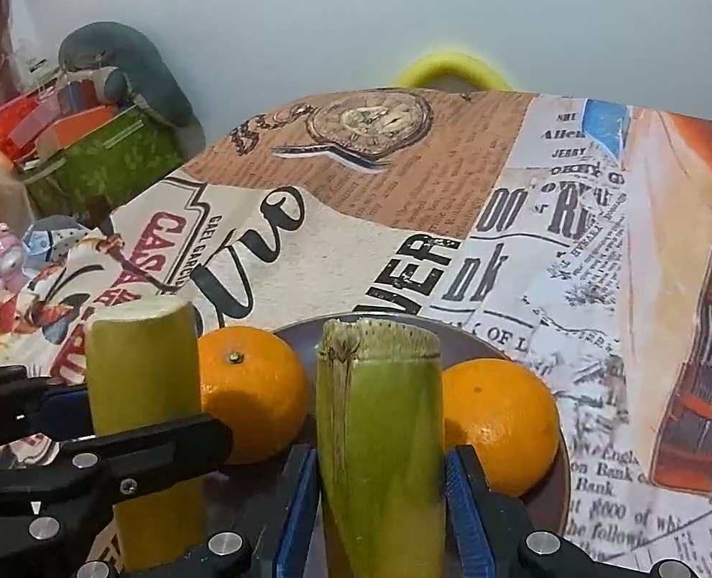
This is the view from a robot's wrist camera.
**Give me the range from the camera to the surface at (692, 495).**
about 14.0 centimeters

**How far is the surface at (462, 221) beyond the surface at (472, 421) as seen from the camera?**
about 18.1 centimeters

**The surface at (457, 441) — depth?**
about 15.5 centimeters

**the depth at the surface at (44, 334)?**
about 30.3 centimeters

